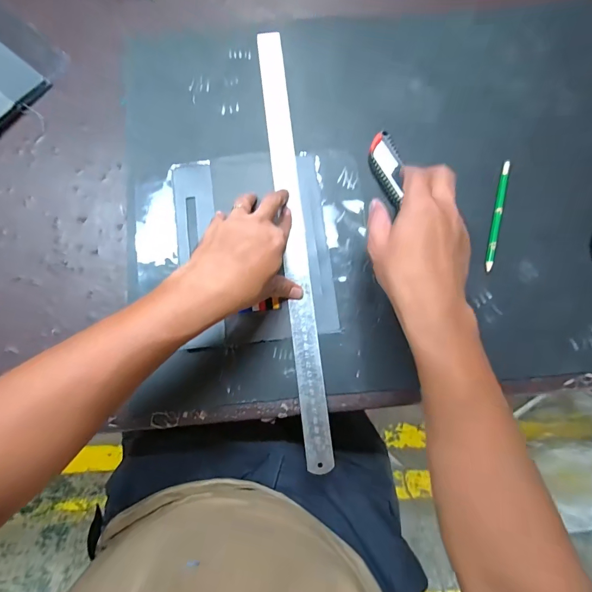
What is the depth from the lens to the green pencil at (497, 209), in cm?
42.5
